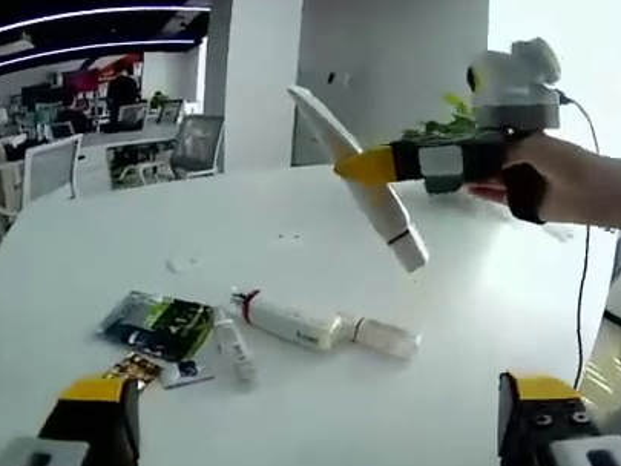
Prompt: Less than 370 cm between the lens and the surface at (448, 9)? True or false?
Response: true

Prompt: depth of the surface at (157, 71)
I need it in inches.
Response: roughly 199.1 in

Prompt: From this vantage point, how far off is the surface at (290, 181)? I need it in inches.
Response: roughly 43.2 in

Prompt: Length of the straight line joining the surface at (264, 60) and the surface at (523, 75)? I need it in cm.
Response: roughly 295.5 cm

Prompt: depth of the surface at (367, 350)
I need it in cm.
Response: roughly 39.2 cm

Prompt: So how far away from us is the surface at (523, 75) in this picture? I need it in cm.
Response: roughly 17.8 cm

